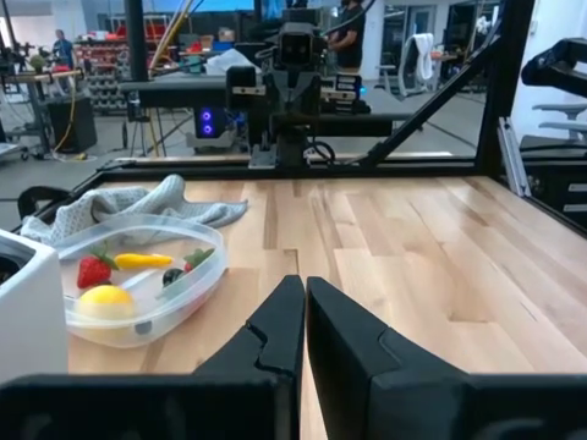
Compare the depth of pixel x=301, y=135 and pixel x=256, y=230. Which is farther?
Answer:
pixel x=301, y=135
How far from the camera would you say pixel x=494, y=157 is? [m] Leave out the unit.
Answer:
0.804
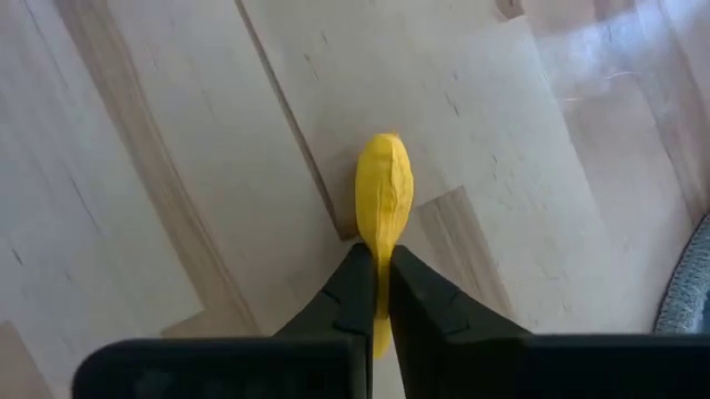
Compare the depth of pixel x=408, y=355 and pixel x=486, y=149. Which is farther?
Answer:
pixel x=486, y=149
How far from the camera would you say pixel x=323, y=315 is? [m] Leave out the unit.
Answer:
0.065
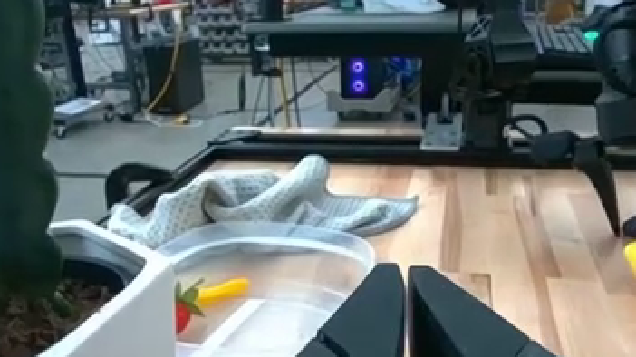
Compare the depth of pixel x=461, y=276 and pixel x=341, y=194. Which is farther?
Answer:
pixel x=341, y=194
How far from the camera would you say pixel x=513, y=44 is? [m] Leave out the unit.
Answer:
0.678
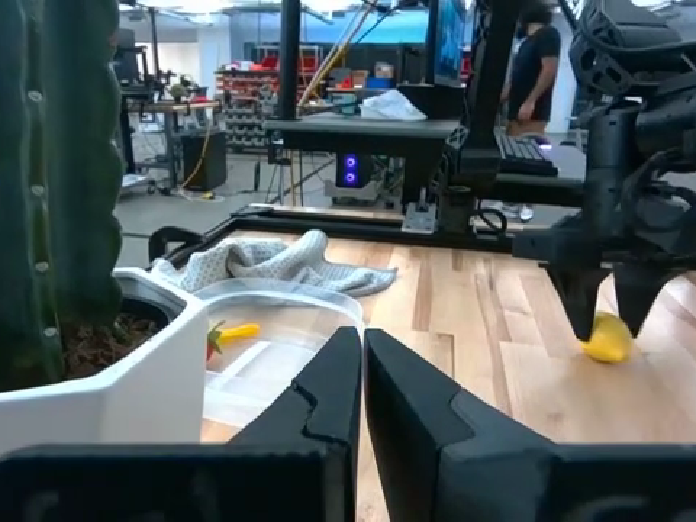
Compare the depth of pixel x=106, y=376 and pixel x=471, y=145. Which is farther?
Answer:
pixel x=471, y=145
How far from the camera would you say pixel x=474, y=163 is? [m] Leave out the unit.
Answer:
0.699
